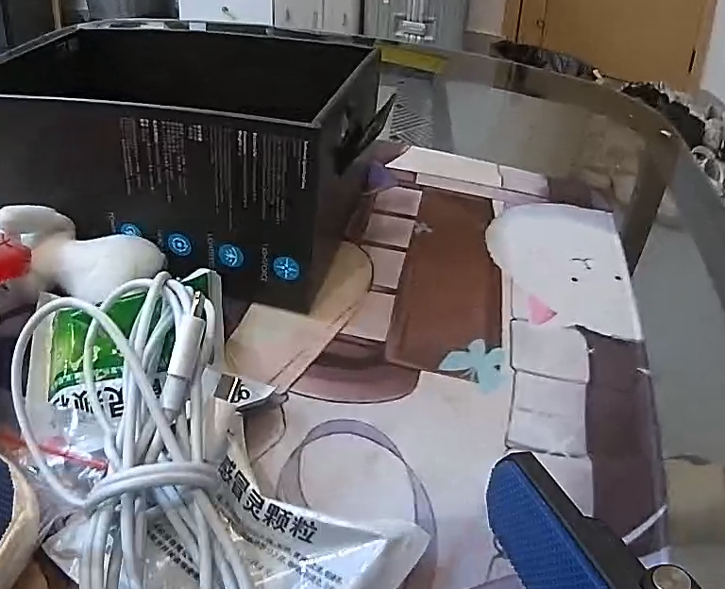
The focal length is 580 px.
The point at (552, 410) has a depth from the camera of 198 mm.
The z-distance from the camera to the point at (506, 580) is 146 mm.
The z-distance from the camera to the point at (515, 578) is 147 mm.
